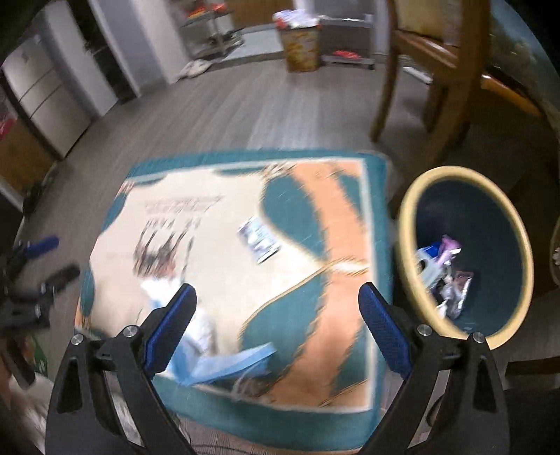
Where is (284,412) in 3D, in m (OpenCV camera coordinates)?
(0.007, 0.192, 0.166)

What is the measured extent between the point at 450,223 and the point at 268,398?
407 millimetres

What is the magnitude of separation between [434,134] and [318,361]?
0.39 metres

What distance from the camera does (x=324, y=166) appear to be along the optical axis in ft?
0.99

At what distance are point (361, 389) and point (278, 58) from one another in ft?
5.58

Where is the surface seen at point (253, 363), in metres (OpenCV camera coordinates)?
(-0.024, 0.131, 0.180)

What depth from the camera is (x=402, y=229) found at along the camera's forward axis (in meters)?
0.21

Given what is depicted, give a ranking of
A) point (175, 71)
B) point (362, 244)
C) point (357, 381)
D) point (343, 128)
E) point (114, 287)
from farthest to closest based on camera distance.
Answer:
point (175, 71), point (343, 128), point (114, 287), point (362, 244), point (357, 381)

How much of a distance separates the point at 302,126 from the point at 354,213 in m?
0.58

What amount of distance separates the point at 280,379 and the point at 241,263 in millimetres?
145

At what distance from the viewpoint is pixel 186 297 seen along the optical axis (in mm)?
94

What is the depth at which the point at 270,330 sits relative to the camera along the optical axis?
21.6 centimetres

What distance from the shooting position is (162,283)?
0.864 ft

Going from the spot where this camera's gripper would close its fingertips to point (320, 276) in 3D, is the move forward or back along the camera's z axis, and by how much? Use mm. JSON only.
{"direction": "forward", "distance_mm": 105}

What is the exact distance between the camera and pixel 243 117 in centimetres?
81.1

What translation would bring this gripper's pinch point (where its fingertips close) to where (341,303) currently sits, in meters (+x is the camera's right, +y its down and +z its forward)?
(0.067, 0.043, 0.086)

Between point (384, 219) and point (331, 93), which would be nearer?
point (384, 219)

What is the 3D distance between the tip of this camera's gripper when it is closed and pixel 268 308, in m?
0.11

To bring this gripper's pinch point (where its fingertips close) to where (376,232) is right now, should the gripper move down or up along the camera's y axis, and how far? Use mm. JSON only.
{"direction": "up", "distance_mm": 33}

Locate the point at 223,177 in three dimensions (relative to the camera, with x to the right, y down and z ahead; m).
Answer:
(-0.087, -0.082, 0.330)

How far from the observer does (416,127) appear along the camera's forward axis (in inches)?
25.55

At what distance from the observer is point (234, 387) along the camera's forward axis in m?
0.19

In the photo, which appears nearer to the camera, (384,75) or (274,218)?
(274,218)

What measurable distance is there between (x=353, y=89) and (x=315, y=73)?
0.28m

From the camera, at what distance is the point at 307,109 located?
0.77 m

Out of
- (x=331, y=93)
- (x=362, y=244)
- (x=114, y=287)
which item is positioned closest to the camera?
(x=362, y=244)

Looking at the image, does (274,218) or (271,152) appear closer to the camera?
(274,218)
